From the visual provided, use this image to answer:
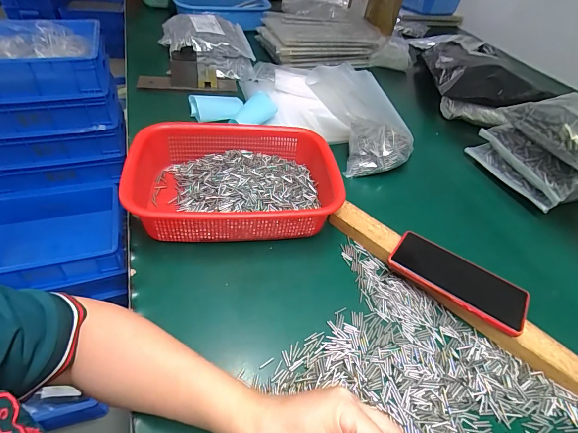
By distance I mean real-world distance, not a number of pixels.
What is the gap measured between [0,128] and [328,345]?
1.069 meters

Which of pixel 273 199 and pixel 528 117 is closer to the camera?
pixel 273 199

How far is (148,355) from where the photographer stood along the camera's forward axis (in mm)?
295

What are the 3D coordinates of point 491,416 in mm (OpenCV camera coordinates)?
(206, 204, 349)

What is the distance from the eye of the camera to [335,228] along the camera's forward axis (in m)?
0.514

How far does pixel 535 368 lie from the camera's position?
0.387m

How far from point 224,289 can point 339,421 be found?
0.222m

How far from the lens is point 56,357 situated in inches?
11.16

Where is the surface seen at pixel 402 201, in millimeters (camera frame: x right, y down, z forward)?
(217, -28, 654)

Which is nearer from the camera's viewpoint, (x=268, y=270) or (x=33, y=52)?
(x=268, y=270)

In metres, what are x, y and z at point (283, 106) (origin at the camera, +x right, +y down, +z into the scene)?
(-0.013, -0.255, 0.791)

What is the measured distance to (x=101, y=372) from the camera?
288mm

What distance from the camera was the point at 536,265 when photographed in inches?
20.29

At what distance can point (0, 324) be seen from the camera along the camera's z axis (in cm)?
23.9

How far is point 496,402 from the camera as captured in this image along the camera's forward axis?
0.356m

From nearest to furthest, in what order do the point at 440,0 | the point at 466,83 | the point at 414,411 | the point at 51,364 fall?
the point at 51,364 < the point at 414,411 < the point at 466,83 < the point at 440,0

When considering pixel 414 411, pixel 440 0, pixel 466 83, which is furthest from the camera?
pixel 440 0

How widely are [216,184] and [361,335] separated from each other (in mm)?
292

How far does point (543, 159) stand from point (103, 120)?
108.2 centimetres

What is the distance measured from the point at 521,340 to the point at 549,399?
6.0 centimetres

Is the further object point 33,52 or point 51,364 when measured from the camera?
point 33,52

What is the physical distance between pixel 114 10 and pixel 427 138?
97.32 inches

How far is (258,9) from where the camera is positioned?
1042 mm
